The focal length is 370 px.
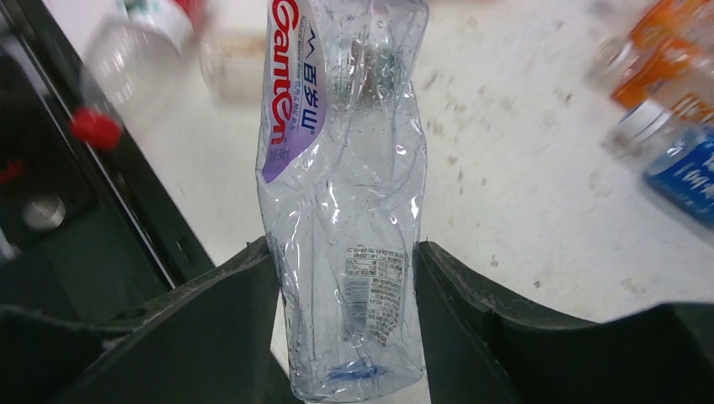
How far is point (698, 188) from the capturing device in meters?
0.278

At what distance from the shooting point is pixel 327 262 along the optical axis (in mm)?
123

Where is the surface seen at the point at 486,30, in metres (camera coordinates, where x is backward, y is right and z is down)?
(-0.379, 0.138, -0.178)

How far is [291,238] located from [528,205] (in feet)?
0.838

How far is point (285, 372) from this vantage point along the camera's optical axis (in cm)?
26.4

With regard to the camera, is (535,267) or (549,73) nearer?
(535,267)

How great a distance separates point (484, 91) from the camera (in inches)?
13.88

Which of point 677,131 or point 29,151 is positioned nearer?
point 677,131

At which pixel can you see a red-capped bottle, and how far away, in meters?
[93, 126], 0.285 meters

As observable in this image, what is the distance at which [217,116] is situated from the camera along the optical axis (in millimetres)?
338

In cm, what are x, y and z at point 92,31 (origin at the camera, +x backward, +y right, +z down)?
(-37.1, -27.0, -17.5)

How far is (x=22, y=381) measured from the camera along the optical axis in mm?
36

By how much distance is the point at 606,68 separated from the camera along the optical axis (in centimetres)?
33.3

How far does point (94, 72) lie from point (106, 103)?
0.025 metres

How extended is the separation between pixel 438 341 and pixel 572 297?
235mm

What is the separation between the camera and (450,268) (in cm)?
10.7

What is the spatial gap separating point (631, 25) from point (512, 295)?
1.445 ft

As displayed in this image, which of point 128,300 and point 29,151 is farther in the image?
point 29,151
